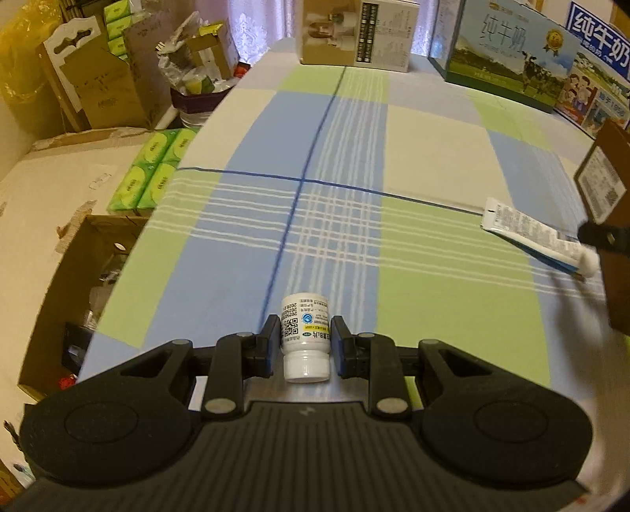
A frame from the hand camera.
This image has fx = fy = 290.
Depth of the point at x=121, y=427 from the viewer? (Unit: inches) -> 1.8 inches
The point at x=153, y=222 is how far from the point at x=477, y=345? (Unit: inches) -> 10.7 inches
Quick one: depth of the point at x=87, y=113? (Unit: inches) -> 29.7 inches
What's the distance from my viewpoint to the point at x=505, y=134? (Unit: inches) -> 12.9 inches
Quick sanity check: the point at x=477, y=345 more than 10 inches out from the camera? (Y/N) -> N
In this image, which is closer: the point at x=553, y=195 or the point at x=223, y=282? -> the point at x=223, y=282
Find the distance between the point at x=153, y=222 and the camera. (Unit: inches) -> 9.0 inches
